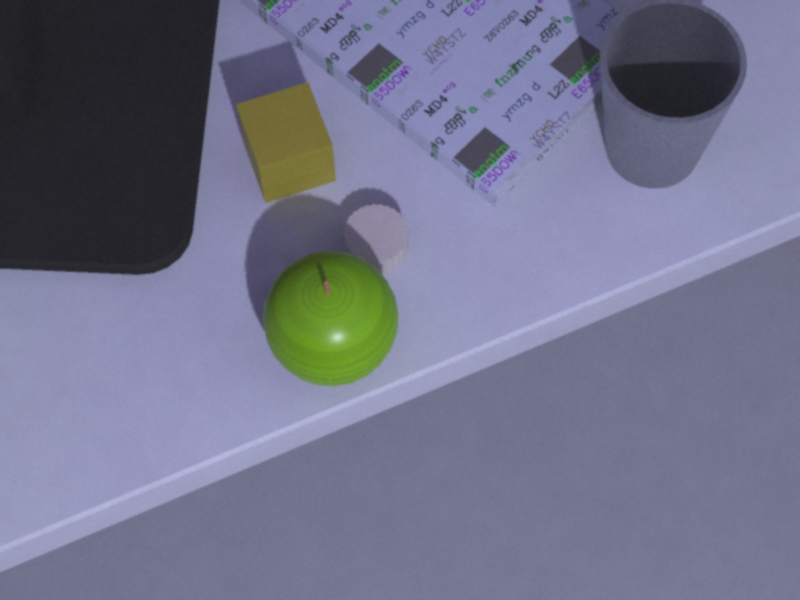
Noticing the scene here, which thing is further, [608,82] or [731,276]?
[731,276]

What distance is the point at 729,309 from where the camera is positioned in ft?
5.27

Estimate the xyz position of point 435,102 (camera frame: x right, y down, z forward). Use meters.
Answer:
(0.018, -0.102, 0.918)

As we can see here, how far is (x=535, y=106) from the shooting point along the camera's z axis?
91.6 cm

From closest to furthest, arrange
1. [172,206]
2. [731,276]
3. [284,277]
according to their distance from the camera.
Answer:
[284,277], [172,206], [731,276]

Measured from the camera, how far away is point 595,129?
92.6 cm

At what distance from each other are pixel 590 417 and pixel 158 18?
73.3 cm

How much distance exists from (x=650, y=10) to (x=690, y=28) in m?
0.02

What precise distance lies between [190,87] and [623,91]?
0.23 metres

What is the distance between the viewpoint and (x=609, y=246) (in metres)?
0.90

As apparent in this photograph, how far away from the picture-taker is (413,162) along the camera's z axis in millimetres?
920

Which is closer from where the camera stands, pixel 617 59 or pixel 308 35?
pixel 617 59

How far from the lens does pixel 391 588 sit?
1506 millimetres

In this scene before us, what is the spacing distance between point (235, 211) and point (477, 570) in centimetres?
67.9

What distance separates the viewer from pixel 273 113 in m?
0.89

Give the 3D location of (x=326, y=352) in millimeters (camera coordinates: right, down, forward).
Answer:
(-34, 24, 823)

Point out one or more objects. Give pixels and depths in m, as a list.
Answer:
- cube (286, 142): 0.882 m
- cup (670, 81): 0.906 m

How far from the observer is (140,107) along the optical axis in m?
0.92
